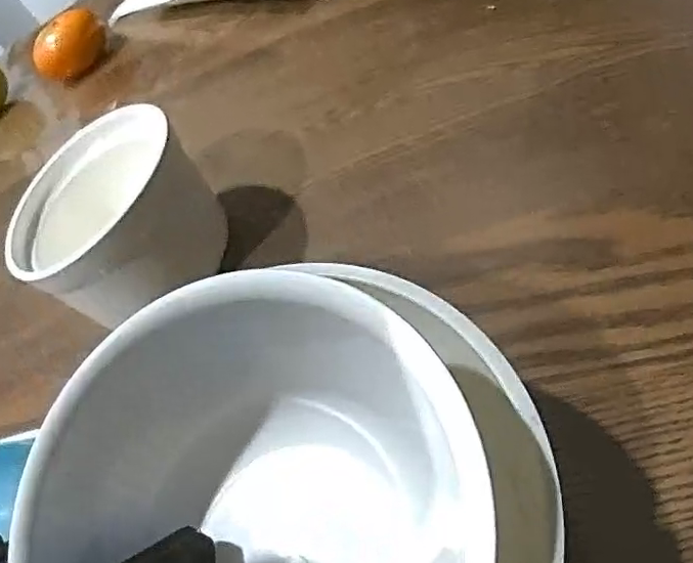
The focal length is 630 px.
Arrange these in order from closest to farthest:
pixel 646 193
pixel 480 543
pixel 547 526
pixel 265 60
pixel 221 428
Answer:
pixel 480 543
pixel 547 526
pixel 221 428
pixel 646 193
pixel 265 60

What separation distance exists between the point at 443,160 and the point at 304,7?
0.618 ft

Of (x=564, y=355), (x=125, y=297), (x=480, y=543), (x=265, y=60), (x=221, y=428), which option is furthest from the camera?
(x=265, y=60)

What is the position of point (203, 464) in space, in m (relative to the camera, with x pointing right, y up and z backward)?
(-0.039, -0.047, -0.159)

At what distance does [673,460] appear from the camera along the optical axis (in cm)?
15.4

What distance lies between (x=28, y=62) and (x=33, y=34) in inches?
3.71

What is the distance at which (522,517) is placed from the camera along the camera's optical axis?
113mm

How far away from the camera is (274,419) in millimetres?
156

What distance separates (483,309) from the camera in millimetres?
205

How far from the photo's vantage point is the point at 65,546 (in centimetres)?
13.8

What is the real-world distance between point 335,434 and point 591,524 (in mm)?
75

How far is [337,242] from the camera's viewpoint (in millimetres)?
247

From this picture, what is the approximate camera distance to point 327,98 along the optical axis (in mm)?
304

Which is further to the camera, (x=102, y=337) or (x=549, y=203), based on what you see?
(x=102, y=337)

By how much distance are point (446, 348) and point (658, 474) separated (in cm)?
7.6

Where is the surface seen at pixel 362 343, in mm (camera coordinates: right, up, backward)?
(3, -13, -127)

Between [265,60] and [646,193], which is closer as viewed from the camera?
[646,193]

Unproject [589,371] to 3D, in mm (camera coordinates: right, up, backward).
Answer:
(73, -25, -179)

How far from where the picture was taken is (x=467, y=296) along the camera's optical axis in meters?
0.21

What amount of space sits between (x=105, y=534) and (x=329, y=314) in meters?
0.08

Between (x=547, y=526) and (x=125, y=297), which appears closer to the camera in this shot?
(x=547, y=526)

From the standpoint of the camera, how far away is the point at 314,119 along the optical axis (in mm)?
298

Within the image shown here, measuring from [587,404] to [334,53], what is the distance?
0.23m
